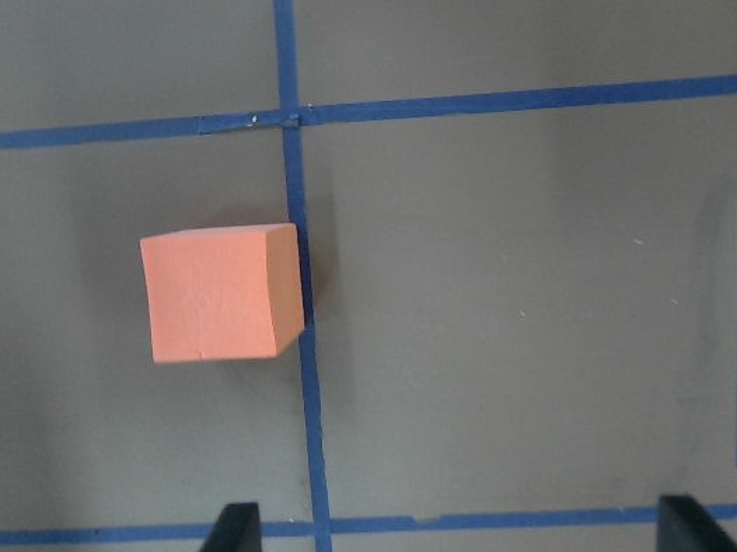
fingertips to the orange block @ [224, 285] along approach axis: 145 mm
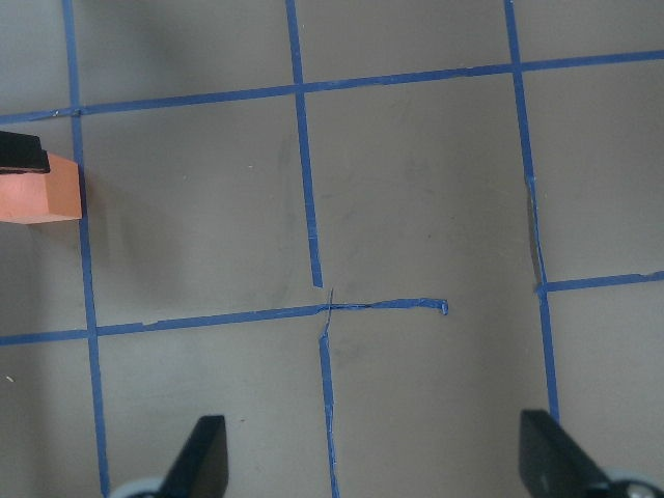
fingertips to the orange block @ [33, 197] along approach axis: 300 mm
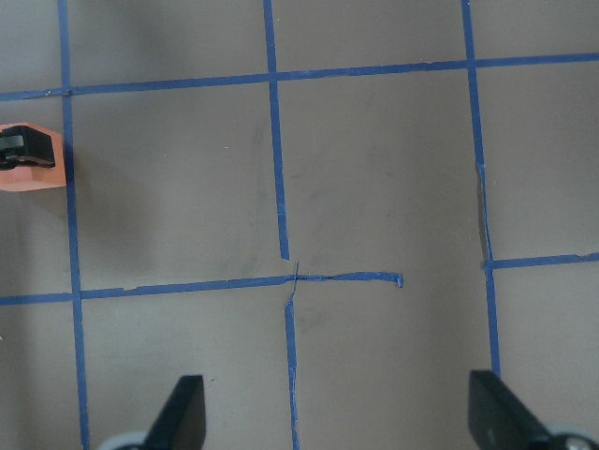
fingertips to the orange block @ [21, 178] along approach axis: 284 mm
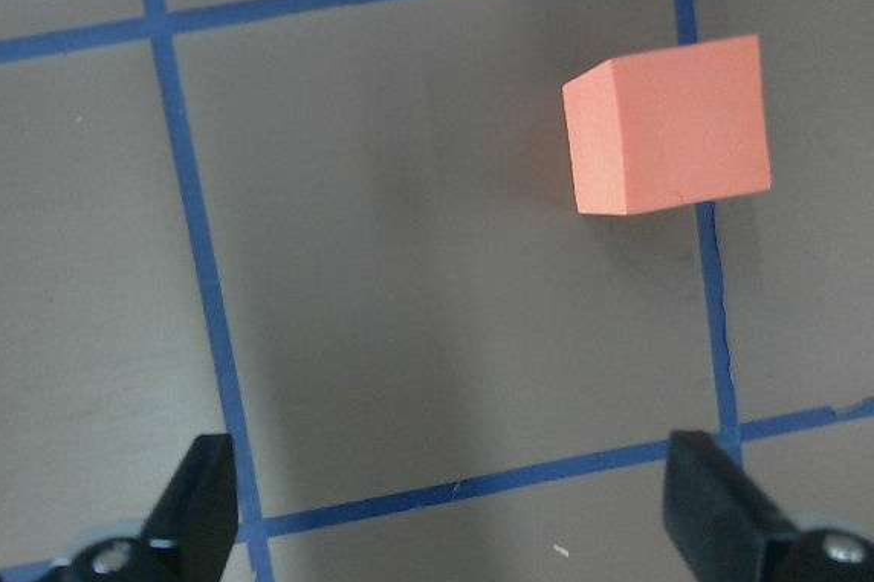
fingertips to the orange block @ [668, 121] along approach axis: 140 mm
